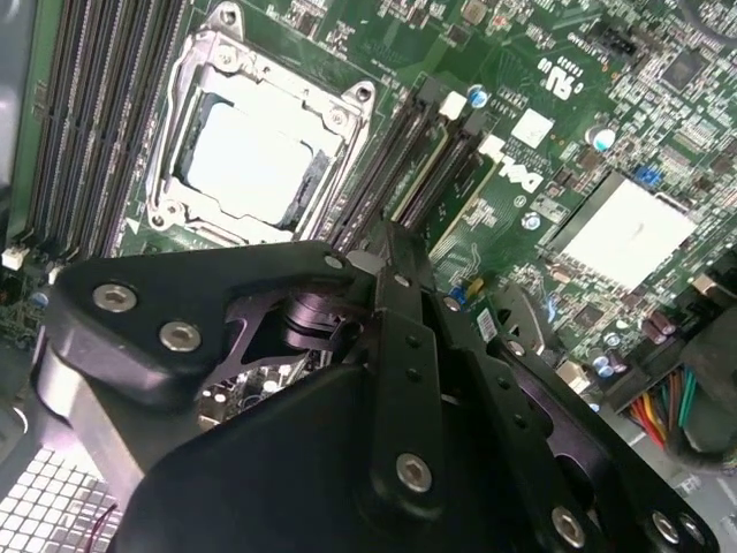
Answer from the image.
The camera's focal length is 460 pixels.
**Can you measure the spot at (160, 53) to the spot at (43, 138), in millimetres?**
About 65 mm, straight-line.

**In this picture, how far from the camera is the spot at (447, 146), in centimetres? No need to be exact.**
18 cm, roughly.

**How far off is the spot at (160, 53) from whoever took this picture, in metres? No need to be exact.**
Roughly 0.17 m from the viewpoint.

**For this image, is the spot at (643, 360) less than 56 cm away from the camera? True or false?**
true

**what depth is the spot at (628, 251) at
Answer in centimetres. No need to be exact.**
20 cm, roughly.

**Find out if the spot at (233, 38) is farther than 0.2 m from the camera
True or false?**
false

